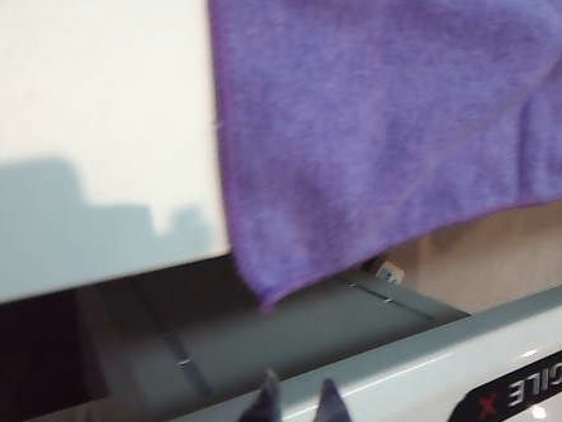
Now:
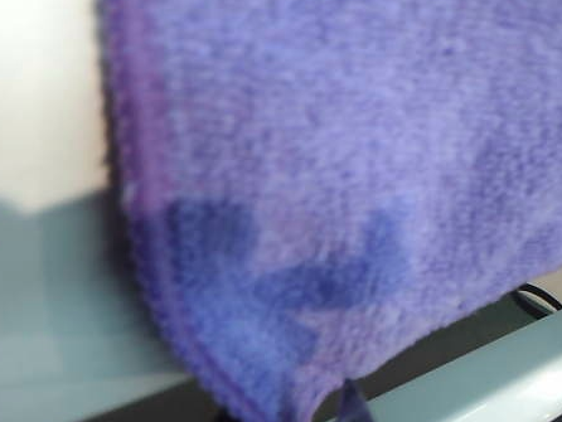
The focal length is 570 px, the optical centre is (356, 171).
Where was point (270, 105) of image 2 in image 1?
[275, 94]
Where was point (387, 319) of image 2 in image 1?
[348, 216]
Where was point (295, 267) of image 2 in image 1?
[294, 177]
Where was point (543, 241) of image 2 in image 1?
[448, 192]
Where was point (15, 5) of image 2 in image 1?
[185, 55]
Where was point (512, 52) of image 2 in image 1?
[391, 74]
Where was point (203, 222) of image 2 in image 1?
[251, 147]
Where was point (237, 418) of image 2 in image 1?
on the gripper
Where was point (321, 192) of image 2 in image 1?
[302, 137]
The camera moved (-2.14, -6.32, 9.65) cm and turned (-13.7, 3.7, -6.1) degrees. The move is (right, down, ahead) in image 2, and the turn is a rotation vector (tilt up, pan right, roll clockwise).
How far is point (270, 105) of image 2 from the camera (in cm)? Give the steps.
In image 1: (275, 94)
Lens distortion: small
Without the rotation = (275, 94) rotated by (13.7, -3.7, 6.1) degrees = (247, -65)
Disparity in y = -65 - 105 = -170 px
Pixels from centre = -65 - 171 = -236 px
Depth = (focal length × move down - pixels from centre × move ahead) / disparity = (570 × (-6.32) - (-236) × 9.65) / (-170) = (-3602.4 - (-2277.4)) / (-170) = -1325 / (-170) = 7.8 cm
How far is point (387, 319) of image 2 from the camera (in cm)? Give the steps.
In image 1: (348, 216)
Lens distortion: small
Without the rotation = (348, 216) rotated by (13.7, -3.7, 6.1) degrees = (313, 76)
Disparity in y = 76 - 319 = -243 px
Pixels from centre = 76 - 171 = -95 px
Depth = (focal length × move down - pixels from centre × move ahead) / disparity = (570 × (-6.32) - (-95) × 9.65) / (-243) = (-3602.4 - (-916.75)) / (-243) = -2685.65 / (-243) = 11.1 cm
